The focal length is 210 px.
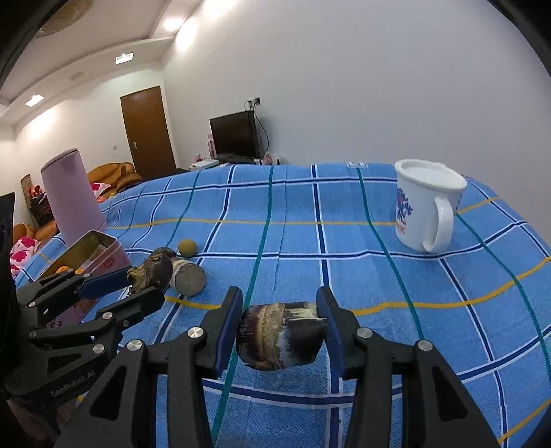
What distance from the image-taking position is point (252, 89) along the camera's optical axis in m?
1.538

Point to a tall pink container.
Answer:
[74,196]

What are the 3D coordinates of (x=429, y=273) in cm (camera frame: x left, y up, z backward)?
(-16.9, -4.0, -19.0)

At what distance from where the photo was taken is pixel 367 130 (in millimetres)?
1056

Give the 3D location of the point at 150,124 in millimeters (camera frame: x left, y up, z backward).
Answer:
(2563, 2260, -3214)

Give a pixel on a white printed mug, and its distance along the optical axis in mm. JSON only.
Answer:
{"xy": [427, 207], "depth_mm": 188}

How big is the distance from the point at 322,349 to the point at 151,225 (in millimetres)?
366

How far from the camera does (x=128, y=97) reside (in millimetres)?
2649

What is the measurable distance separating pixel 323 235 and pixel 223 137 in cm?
204.5

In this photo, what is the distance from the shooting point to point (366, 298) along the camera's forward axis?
0.175 metres

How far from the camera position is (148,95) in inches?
114.11

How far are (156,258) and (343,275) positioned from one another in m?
0.175

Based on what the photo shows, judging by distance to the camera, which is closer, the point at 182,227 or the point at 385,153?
the point at 182,227

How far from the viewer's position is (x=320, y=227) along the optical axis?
291mm

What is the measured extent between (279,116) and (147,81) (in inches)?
142.46

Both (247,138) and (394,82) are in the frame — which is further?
(247,138)

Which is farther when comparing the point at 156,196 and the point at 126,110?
the point at 126,110

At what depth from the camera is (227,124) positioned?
1801mm

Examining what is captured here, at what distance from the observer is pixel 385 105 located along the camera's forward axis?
0.890 m
